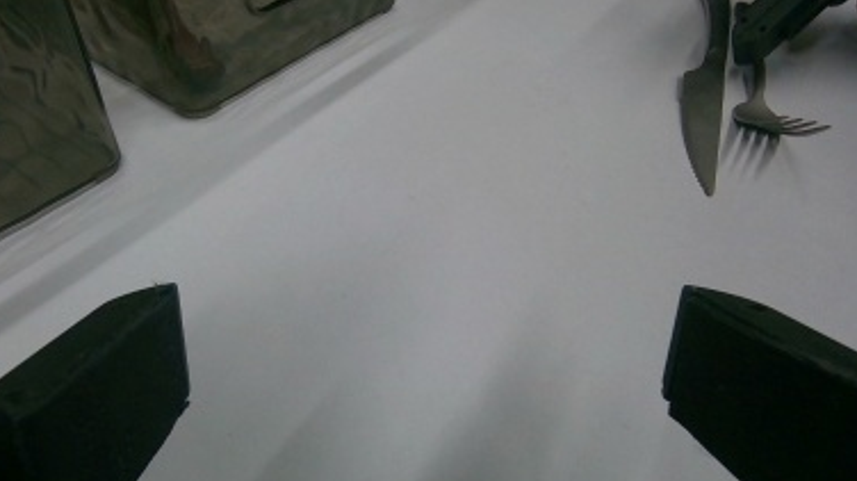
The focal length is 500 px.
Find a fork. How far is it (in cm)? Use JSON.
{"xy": [755, 115], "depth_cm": 25.1}
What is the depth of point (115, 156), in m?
0.18
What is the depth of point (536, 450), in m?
0.14
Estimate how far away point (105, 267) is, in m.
0.16
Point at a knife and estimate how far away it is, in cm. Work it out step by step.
Pixel: (700, 92)
Opposite edges: (680, 92), (721, 96)
Apparent span = sqrt((721 - 680)**2 + (96 - 92)**2) = 41 px
True span ~ 2.2 cm
Distance = focal length * true span / apparent span = 500 * 2.2 / 41 = 26.8 cm
